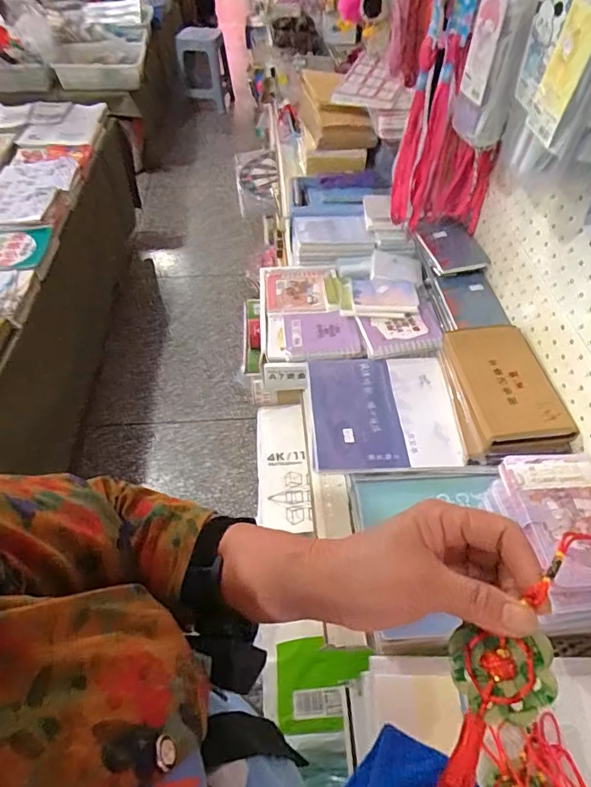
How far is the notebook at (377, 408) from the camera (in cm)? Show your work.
Opposite edges: (310, 414), (455, 414)
Actual size ~ 19.5 cm
Size in the image = 455 - 310 = 145 px
Focal length ~ 490 px
Distance = focal length * actual size / size in the image = 490 * 19.5 / 145 = 65.9 cm
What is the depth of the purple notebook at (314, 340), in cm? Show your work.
Opposite edges: (265, 339), (361, 335)
Actual size ~ 14.9 cm
Size in the image = sqrt((361 - 265)**2 + (339 - 335)**2) = 96 px
Distance = focal length * actual size / size in the image = 490 * 14.9 / 96 = 76.1 cm
